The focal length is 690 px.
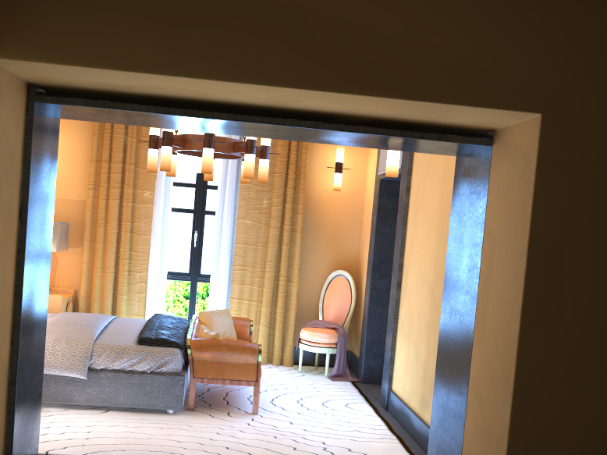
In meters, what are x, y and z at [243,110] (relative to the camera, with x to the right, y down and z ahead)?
(-0.33, -0.65, 3.86)

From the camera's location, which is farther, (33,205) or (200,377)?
(200,377)

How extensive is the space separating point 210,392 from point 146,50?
12.8ft

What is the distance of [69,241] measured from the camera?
7.68 meters

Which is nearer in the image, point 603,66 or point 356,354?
point 603,66

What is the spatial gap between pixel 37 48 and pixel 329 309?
5.30m

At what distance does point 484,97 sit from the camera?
3.27 m

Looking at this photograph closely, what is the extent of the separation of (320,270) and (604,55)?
5.03m

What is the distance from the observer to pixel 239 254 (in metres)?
7.77

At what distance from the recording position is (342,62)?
10.4 ft

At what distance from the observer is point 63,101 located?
3562 mm

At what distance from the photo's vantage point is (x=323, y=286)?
26.4 ft

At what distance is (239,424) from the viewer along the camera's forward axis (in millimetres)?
5338

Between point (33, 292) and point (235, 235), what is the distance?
13.7ft

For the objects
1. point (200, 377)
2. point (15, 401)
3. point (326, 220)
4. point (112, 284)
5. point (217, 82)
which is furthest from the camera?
point (326, 220)

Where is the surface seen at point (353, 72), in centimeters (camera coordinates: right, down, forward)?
(22, -70, 319)

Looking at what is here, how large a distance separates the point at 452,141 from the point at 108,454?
2.89 metres

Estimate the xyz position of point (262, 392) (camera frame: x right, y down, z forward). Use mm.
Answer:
(-385, 1554, 6420)

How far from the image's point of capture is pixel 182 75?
3.10 metres

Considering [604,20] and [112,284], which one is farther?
[112,284]

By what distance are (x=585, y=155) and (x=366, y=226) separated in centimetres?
463

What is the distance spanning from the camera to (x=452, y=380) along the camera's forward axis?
409 centimetres

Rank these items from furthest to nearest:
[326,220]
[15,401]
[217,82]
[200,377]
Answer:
[326,220] > [200,377] > [15,401] > [217,82]
